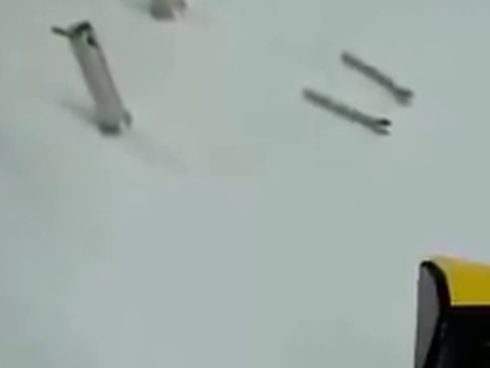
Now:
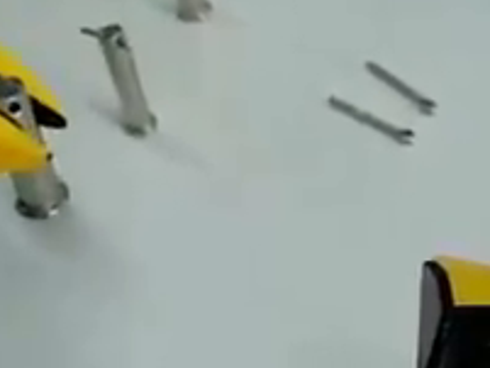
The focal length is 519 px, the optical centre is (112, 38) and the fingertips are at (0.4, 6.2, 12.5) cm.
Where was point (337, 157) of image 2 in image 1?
[313, 150]
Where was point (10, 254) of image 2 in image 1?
out of view
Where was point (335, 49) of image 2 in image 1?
[310, 43]
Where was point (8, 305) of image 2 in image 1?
out of view
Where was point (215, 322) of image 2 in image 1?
[196, 318]
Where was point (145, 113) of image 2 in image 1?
[119, 111]
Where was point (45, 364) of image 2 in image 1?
[31, 358]
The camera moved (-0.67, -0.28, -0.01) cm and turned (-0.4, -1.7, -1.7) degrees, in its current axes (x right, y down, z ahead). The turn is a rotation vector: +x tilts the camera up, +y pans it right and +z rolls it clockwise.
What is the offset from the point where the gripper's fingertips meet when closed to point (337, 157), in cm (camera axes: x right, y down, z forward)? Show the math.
Same point in image 1: (313, 150)
Lens distortion: too large to triangulate
Estimated depth: about 22.1 cm
Right of the camera: about 10.5 cm
Down from the camera: about 5.5 cm
Offset = (right, down, depth) - fingertips = (10.5, 5.5, 22.1) - (0.4, 6.2, 12.5) = (10.1, -0.7, 9.6) cm
Between the fingers? no
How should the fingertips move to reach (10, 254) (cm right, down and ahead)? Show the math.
Same point in image 1: out of view, so can't triangulate
Estimated depth: about 22.6 cm
Right of the camera: about -4.8 cm
Down from the camera: about 10.2 cm
Offset = (right, down, depth) - fingertips = (-4.8, 10.2, 22.6) - (0.4, 6.2, 12.5) = (-5.2, 4.0, 10.1) cm
Between the fingers? no
